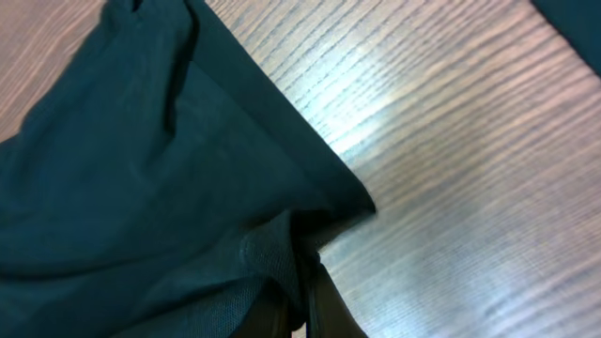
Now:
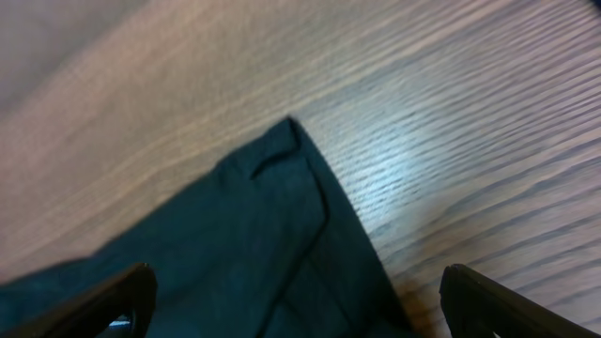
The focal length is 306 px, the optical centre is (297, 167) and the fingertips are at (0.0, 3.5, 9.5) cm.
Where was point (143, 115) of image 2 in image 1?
out of view
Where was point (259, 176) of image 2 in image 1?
[139, 8]
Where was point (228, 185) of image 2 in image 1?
[116, 22]
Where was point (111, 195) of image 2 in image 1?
[27, 75]
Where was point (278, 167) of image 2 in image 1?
out of view
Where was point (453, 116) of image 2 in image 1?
out of view
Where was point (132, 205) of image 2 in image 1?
[48, 76]
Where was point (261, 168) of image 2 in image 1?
[139, 1]
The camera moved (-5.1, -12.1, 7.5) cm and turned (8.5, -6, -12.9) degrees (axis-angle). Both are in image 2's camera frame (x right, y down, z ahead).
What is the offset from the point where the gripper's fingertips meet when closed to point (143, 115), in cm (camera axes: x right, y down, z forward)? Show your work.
Same point in image 1: out of view, so can't triangulate
Estimated depth ~ 25.6 cm
Right of the camera ~ -13.1 cm
Down from the camera ~ -4.4 cm
Offset = (right, down, depth) - fingertips = (-13.1, -4.4, 25.6) - (0.0, 3.5, 9.5) = (-13.1, -7.9, 16.1) cm
Between the fingers? no
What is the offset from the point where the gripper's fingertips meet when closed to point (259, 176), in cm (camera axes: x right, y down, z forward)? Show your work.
Same point in image 1: (139, 8)
Lens distortion: small
Without the rotation = (139, 8) rotated by (-8.5, 6, 12.9) degrees = (216, 43)
Parallax in y = 43 - 176 = -133 px
Pixels from centre = 43 - 167 = -124 px
Depth = (focal length * move down - pixels from centre * move ahead) / parallax = (306 * (-12.1) - (-124) * 7.5) / (-133) = (-3702.6 - (-930)) / (-133) = -2772.6 / (-133) = 20.8 cm
Right of the camera = (x - centre x) * depth / focal length = (259 - 297) * 20.8 / 306 = -2.6 cm
Down from the camera = (y - centre y) * depth / focal length = (176 - 167) * 20.8 / 306 = 0.6 cm
Offset = (right, down, depth) - fingertips = (-2.6, 0.6, 20.8) - (0.0, 3.5, 9.5) = (-2.6, -2.9, 11.3) cm
Between the fingers? no
